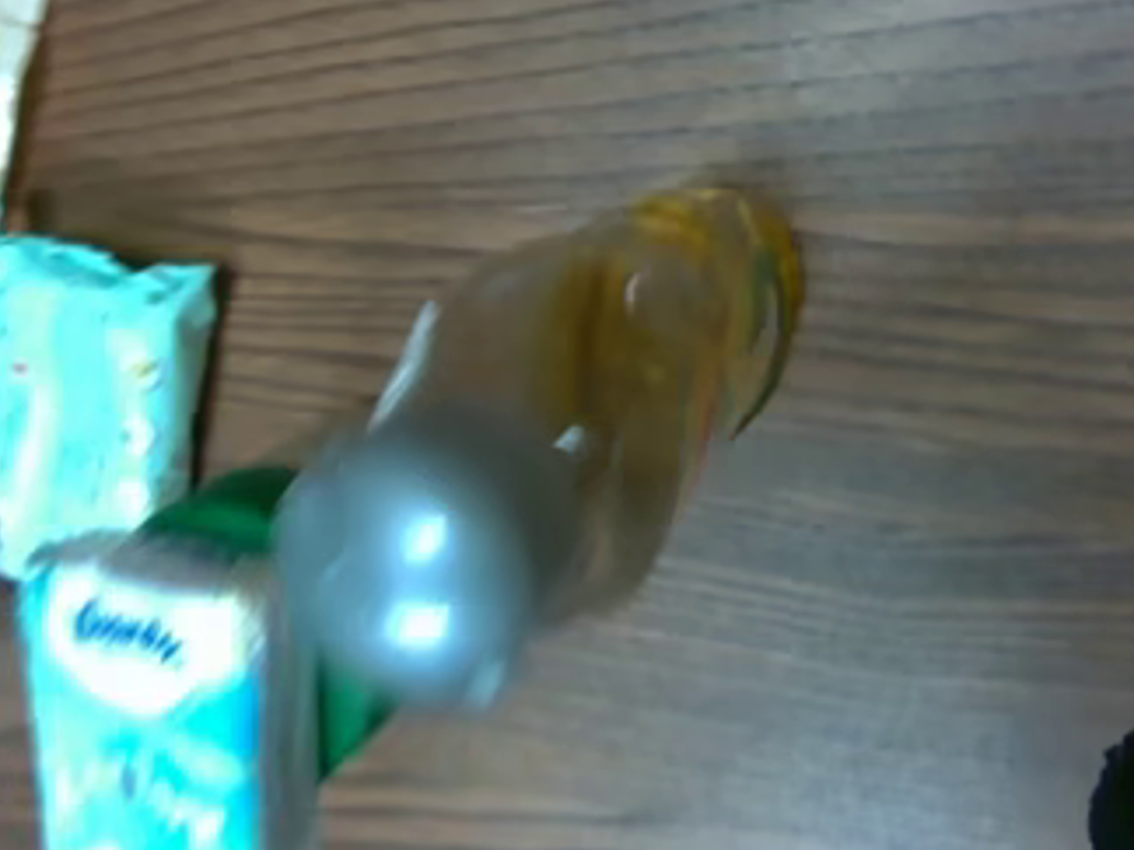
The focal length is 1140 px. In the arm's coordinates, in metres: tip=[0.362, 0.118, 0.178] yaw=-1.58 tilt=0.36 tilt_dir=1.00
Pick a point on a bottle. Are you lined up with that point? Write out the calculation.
Bottle: pixel (477, 515)
Where the gripper would land: (800, 343)
Offset right in the picture: about -0.016 m
Offset up in the picture: about 0.013 m, ignoring height (the point only appears below the landing spot because of the viewpoint)
Picture right, in the arm's axes = (cos(yaw), sin(yaw)) = (cos(-1.58), sin(-1.58)) = (-0.009, -1.000)
Picture up, in the arm's axes = (-sin(yaw), cos(yaw)) = (1.000, -0.009)
Move = offset right * picture right + offset up * picture up = -0.016 * (-0.009, -1.000) + 0.013 * (1.000, -0.009) = (0.013, 0.016) m
Goal = tip + move = (0.362, 0.118) + (0.013, 0.016) = (0.375, 0.134) m
Length of the move = sqrt(0.013^2 + 0.016^2) = 0.021 m
Lined up (within 0.02 m)? 0.021 >= 0.02, so no
